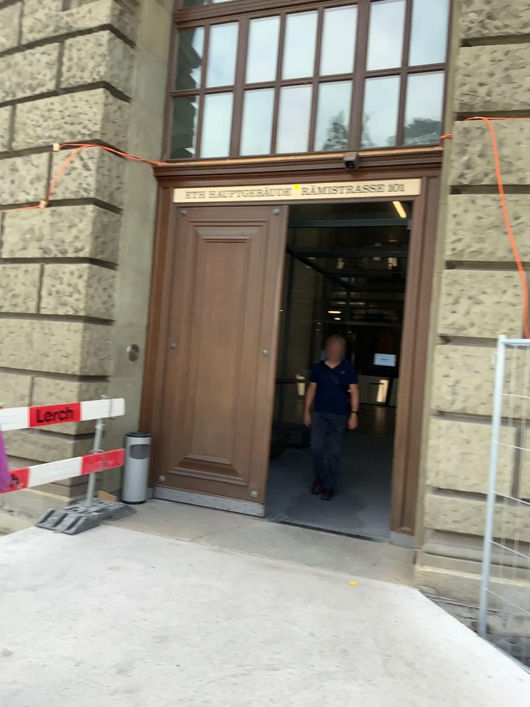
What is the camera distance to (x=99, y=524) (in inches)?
183

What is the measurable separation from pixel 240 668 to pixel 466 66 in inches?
155

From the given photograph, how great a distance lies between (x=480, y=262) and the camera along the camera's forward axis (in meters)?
3.93

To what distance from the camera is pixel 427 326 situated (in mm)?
4332

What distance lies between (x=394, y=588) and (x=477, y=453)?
102cm

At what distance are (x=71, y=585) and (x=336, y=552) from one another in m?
1.88

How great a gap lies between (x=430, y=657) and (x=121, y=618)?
165 cm

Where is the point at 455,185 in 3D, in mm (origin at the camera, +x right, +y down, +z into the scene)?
(1281, -1126, 3988)

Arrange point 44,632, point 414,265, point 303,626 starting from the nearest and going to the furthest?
1. point 44,632
2. point 303,626
3. point 414,265

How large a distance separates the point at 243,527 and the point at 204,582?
1.04 meters

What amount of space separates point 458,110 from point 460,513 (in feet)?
8.91

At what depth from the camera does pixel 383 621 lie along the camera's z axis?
3.38 metres

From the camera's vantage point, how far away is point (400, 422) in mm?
4820

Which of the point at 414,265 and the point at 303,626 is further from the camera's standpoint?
the point at 414,265

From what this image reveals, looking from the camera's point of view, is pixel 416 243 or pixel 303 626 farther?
pixel 416 243

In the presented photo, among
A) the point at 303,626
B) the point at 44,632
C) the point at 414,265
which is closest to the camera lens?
the point at 44,632

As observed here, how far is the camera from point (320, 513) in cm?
498

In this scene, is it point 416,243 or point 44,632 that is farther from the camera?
point 416,243

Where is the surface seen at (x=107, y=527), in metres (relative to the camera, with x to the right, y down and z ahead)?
(-1.24, 1.37, 4.60)

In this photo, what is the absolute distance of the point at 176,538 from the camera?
445 centimetres

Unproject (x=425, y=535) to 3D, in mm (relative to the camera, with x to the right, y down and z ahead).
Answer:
(1073, 1244, 3979)

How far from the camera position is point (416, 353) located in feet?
15.5

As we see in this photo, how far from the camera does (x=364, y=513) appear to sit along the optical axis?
5.00 metres
